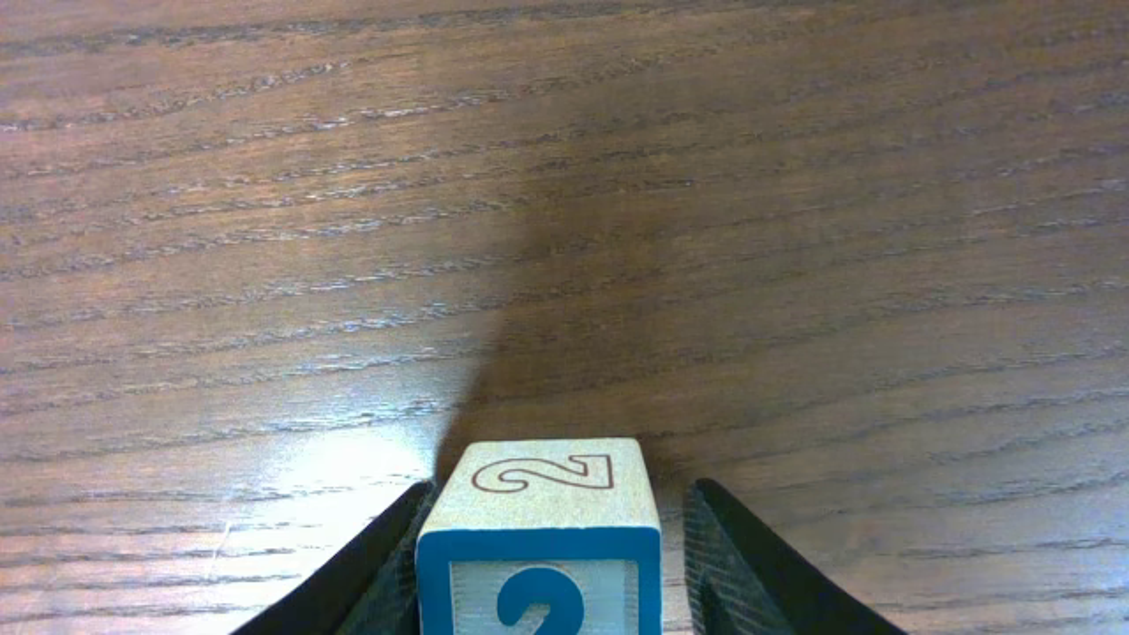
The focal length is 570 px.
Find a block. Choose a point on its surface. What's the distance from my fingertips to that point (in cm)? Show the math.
Where the fingertips would meet: at (558, 525), depth ≈ 9.5 cm
Block: at (538, 545), depth ≈ 6.6 cm
Ahead = object depth - fingertip depth = 6.6 - 9.5 = -2.9 cm
Right of the fingertips ≈ -0.2 cm
Down from the fingertips ≈ -0.8 cm
Total distance = √(ahead² + right² + down²) = √((-2.9)² + (-0.2)² + (-0.8)²) = 3.0 cm
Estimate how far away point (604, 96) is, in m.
0.089
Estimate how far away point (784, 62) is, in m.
0.088
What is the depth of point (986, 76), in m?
0.087
